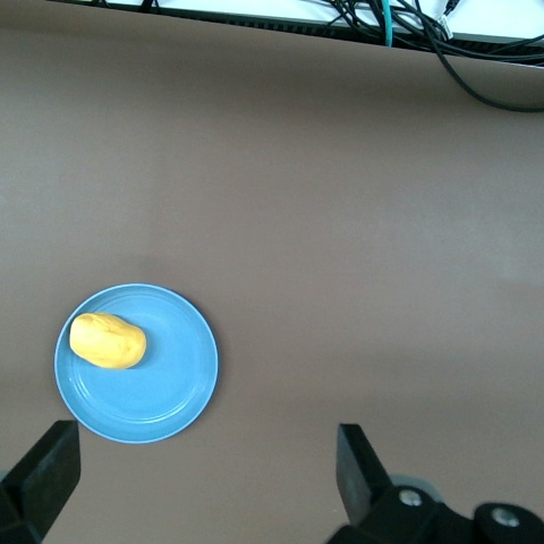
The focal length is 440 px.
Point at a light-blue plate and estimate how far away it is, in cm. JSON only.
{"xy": [145, 402], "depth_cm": 55.2}
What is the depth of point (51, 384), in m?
0.556
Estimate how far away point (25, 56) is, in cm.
54.4
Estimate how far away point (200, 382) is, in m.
0.550
